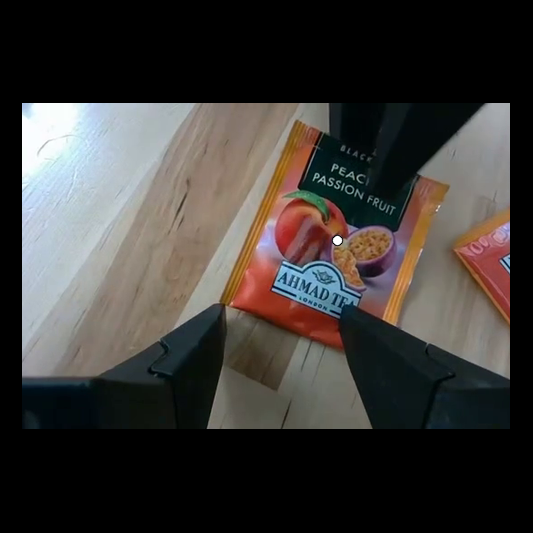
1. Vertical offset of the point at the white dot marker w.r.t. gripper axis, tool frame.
Approximately 0.029 m up.
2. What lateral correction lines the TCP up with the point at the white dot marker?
Approximately 0.018 m right.
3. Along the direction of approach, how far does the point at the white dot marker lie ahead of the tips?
0.009 m.
